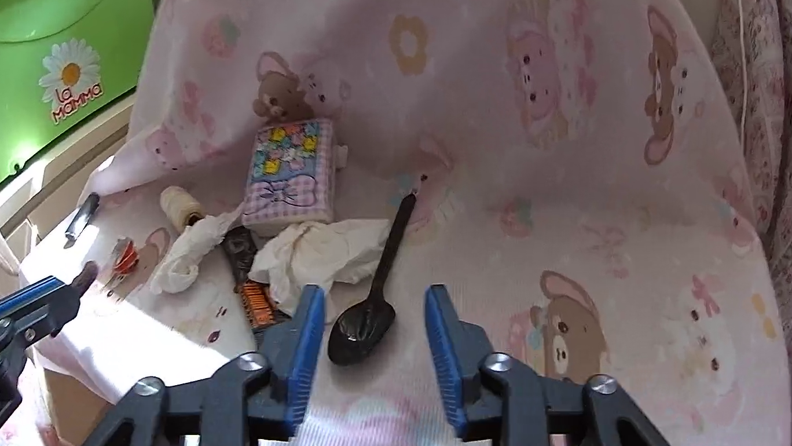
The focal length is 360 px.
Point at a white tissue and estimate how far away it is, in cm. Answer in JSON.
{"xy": [322, 255], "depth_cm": 18.1}
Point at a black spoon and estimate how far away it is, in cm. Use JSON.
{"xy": [357, 331], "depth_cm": 15.0}
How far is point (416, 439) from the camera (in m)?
0.114
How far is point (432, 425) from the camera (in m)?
0.119
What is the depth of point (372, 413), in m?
0.125
